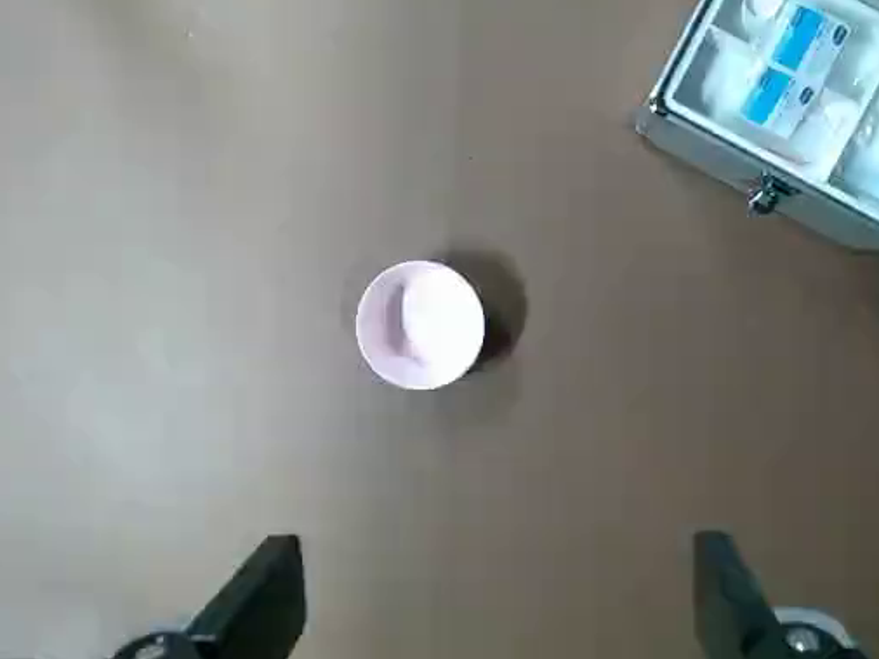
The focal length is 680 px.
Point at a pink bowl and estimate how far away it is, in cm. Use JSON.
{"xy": [422, 326], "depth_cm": 66.5}
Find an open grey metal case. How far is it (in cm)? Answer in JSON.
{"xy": [857, 93], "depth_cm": 54.3}
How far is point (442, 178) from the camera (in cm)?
65.7
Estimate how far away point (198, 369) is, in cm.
67.5
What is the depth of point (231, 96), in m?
0.657
